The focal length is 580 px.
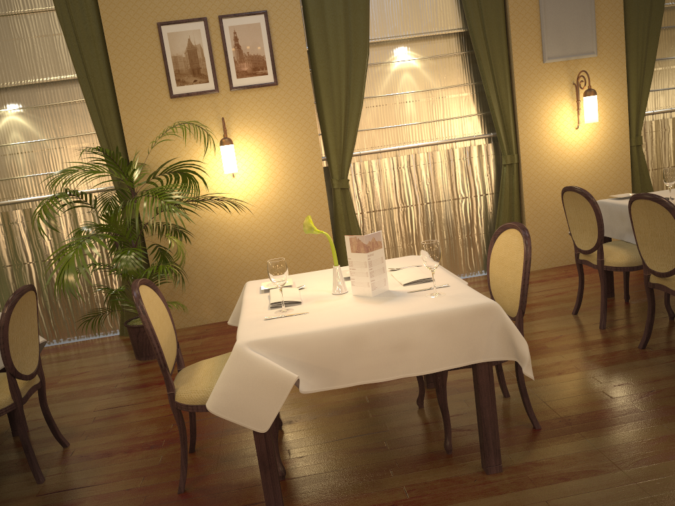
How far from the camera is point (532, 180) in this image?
216 inches

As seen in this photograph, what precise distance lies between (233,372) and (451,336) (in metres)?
0.84

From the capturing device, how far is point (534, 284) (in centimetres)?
514

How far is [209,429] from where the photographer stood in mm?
3198

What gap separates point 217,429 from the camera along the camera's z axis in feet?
10.5

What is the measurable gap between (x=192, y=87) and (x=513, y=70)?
2.87 metres

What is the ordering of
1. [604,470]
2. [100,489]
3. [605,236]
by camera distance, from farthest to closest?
[605,236] → [100,489] → [604,470]

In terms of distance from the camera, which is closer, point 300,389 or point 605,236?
point 300,389

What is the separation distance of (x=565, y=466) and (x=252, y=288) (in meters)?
1.67

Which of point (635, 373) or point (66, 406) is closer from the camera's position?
point (635, 373)

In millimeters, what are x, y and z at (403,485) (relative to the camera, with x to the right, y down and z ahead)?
(277, 971, 2443)

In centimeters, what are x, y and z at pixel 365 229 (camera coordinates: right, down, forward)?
(27, -22, 555)

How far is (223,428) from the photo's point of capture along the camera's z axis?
10.5 ft

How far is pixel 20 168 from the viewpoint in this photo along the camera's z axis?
515cm

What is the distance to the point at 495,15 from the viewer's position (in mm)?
5223

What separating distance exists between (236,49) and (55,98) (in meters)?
1.65

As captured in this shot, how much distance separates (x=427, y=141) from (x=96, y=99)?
117 inches

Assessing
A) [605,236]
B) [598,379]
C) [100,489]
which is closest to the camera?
[100,489]

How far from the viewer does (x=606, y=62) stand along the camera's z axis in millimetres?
5390

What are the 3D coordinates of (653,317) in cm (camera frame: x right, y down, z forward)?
(184, 37, 341)

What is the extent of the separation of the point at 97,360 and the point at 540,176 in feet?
13.8

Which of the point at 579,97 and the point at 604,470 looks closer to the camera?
the point at 604,470

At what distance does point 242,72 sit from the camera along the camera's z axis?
5009 millimetres
